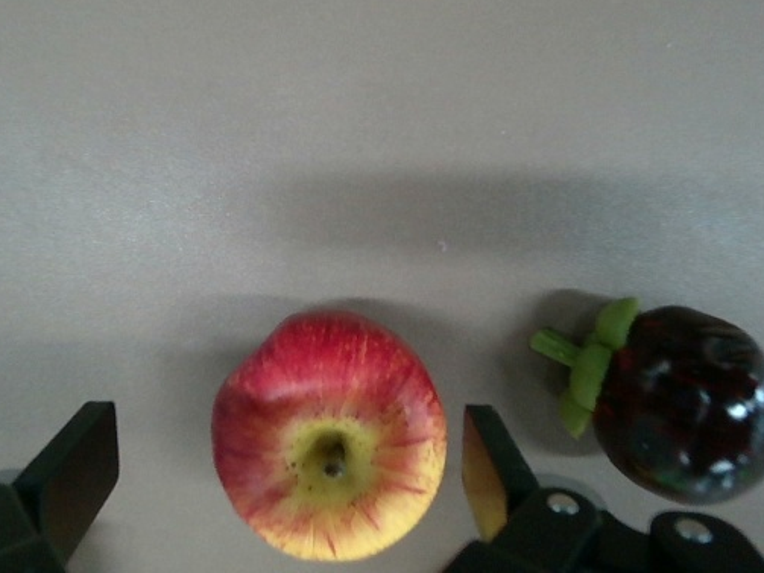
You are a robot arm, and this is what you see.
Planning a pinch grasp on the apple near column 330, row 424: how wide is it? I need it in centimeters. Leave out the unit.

6.7

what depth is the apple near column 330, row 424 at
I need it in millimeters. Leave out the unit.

166

